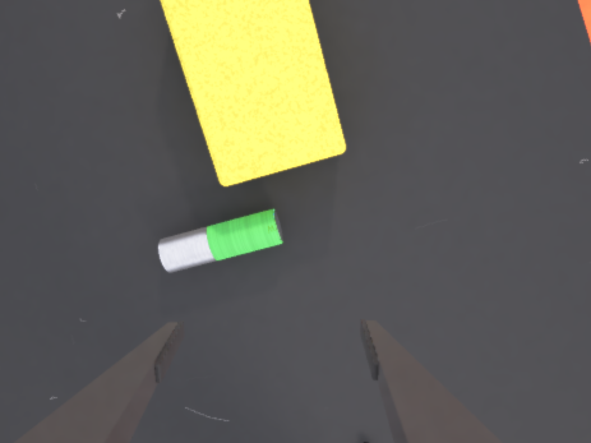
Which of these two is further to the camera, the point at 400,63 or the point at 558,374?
the point at 558,374

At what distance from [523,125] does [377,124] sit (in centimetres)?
8.5

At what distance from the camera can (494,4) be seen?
0.243 meters

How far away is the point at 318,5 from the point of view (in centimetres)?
24.6

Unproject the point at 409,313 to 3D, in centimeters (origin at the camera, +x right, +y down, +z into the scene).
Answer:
(7.3, 5.9, 28.3)

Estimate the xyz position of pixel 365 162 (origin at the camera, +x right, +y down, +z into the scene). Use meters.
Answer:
(0.042, -0.035, 0.263)

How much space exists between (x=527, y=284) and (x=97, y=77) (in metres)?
0.286

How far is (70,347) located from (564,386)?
0.329m

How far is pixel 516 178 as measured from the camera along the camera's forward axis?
26.3 centimetres

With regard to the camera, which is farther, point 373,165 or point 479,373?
point 479,373

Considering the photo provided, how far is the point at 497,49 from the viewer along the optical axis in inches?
9.76

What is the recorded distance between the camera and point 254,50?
21.7 cm

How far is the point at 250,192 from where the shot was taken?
0.881 ft

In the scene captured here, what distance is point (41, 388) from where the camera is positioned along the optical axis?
11.85 inches

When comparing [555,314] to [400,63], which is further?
[555,314]

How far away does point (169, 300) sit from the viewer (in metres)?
0.285

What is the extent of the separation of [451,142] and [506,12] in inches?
2.92
